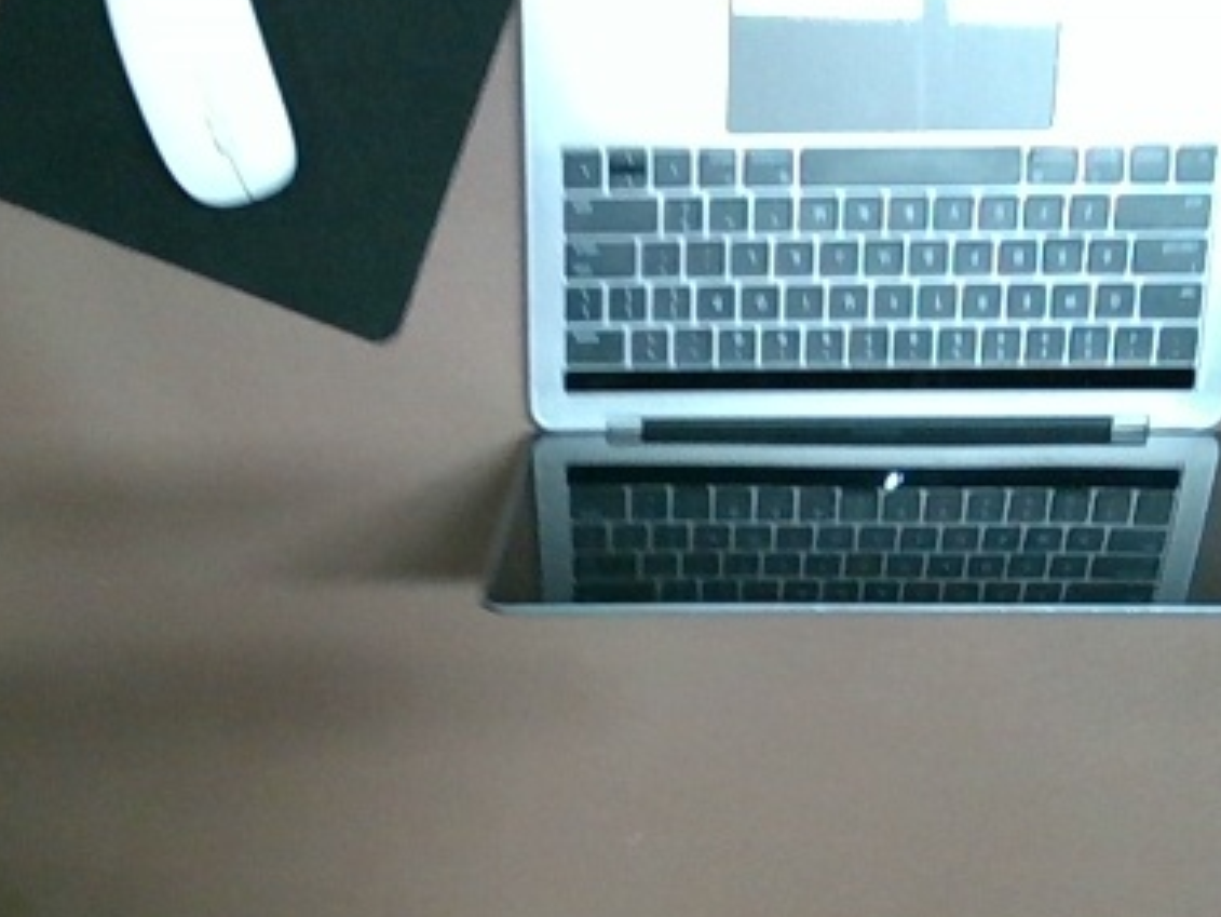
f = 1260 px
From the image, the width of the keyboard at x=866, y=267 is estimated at 9.8 cm.
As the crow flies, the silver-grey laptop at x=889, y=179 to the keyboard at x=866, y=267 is 3.7 cm.
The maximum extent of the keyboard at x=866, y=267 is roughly 26.9 cm.
